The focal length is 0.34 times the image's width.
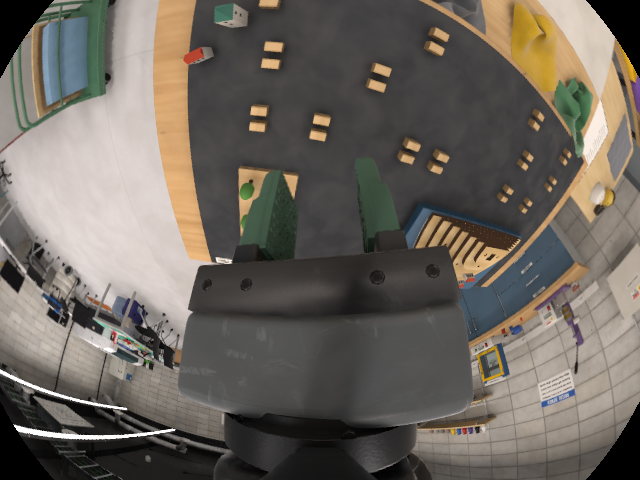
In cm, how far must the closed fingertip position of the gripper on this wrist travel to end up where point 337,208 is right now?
24.0

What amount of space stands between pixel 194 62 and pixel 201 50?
0.022m

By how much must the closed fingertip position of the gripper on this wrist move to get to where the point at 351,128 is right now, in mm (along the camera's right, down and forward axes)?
(40, -119, 135)

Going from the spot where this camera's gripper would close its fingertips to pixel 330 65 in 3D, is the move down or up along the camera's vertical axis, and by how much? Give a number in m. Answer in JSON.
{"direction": "up", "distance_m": 0.177}

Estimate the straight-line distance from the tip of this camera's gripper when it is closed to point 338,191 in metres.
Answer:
0.218

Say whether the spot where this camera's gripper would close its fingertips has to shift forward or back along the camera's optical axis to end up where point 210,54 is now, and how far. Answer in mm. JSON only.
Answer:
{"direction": "forward", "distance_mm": 39}

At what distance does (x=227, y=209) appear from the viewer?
1.175 feet

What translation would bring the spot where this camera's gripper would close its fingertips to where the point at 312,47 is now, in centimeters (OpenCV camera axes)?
(-1.1, -19.3, 5.4)

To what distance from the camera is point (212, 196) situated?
33.6cm

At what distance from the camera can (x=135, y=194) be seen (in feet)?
4.130

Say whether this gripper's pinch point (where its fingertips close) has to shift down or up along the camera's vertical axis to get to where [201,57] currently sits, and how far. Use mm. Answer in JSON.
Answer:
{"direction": "up", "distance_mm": 175}

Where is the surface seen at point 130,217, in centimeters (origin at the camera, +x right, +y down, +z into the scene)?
(-172.1, -20.4, 142.2)

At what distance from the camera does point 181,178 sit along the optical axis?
0.313m

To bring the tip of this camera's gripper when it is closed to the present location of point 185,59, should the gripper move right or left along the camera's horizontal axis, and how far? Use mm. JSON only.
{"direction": "left", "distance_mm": 154}

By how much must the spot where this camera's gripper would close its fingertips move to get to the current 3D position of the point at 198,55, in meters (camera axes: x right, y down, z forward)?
(-0.138, -0.174, 0.023)

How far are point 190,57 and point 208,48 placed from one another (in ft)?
0.093

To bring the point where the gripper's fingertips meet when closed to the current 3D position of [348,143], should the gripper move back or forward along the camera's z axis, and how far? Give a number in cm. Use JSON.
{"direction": "forward", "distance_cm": 15.1}

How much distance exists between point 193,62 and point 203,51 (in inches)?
0.76

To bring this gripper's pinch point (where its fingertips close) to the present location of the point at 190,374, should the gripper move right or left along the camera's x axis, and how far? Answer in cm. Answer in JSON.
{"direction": "left", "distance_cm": 4.5}

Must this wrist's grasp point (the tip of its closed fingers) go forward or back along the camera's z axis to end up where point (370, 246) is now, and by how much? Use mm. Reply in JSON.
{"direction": "back", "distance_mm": 43}
